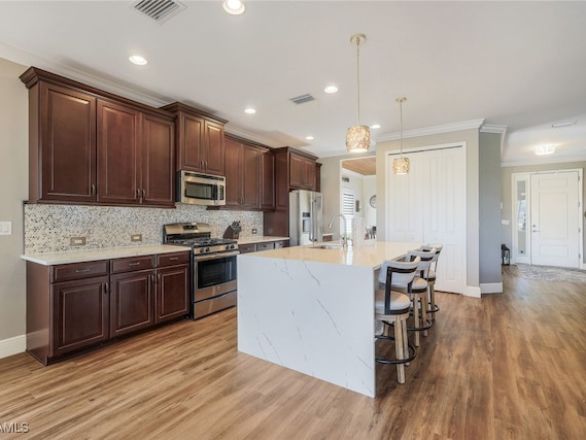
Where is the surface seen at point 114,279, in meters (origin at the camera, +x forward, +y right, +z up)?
(2.83, -1.70, -0.57)

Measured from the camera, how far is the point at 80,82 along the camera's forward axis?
9.60ft

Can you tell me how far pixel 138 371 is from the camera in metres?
2.37

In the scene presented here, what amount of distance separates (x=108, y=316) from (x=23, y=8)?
8.21 ft

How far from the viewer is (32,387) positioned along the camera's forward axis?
2.13 m

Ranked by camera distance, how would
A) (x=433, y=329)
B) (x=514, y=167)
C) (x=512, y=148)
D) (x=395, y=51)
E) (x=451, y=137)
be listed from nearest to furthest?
(x=395, y=51)
(x=433, y=329)
(x=451, y=137)
(x=512, y=148)
(x=514, y=167)

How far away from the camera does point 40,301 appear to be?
8.29 feet

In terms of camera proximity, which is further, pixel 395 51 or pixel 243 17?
pixel 395 51

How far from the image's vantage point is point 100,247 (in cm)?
326

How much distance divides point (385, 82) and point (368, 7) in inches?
49.0

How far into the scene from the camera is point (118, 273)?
2.86 metres

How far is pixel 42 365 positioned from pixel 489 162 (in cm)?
614

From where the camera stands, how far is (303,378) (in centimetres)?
230

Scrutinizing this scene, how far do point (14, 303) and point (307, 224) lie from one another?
425 cm

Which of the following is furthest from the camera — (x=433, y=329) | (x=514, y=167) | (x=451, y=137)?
(x=514, y=167)

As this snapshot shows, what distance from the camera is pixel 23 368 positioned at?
240 cm

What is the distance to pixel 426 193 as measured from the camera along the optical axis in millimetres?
4970

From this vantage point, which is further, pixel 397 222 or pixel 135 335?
pixel 397 222

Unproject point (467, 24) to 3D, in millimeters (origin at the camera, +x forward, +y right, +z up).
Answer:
(2309, 1319, 1486)

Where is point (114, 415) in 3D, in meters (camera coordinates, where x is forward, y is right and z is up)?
(1.83, -1.10, -1.20)

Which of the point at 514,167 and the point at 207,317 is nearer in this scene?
the point at 207,317

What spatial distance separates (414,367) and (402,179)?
11.2 feet

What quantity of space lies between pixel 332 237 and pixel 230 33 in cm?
505
